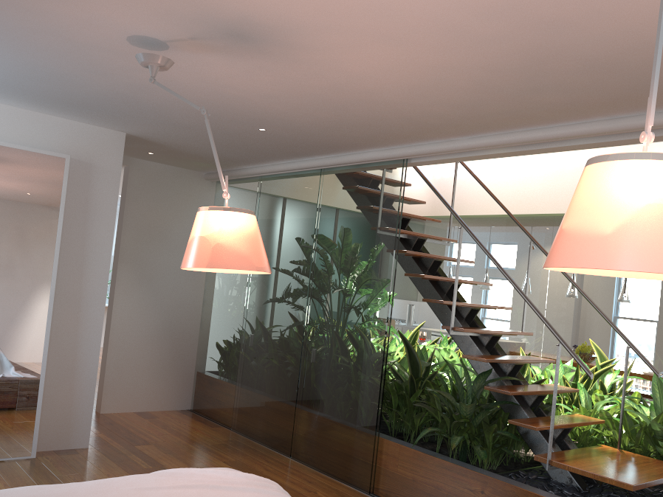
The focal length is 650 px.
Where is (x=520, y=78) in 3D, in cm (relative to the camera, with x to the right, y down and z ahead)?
(81, -73, 280)

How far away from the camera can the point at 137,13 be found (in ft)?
8.43

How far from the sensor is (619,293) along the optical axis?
18.7 ft

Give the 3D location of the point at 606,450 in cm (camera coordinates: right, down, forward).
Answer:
(171, 126, 400)

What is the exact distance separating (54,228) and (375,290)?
225 centimetres

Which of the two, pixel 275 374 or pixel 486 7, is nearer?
pixel 486 7

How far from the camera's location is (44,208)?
14.8 ft

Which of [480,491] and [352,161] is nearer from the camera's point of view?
[480,491]

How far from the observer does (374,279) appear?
455cm

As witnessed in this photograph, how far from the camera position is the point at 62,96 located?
4.03 meters

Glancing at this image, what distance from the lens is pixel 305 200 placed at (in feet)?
17.4

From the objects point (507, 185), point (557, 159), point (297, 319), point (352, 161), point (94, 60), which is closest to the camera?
point (94, 60)

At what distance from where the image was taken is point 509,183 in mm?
6599

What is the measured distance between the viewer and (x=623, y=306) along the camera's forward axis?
5667mm

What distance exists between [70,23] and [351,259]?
8.43ft

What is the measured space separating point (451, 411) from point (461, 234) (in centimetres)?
115

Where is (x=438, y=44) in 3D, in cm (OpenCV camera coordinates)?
(41, -79, 253)

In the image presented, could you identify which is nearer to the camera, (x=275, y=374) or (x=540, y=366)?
(x=275, y=374)

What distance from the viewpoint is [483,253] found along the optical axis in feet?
22.8

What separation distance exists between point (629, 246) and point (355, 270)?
11.6 feet

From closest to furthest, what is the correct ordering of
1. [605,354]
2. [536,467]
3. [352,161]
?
[536,467], [352,161], [605,354]

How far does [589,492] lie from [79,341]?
3.55 meters

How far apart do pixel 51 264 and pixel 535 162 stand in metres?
4.43
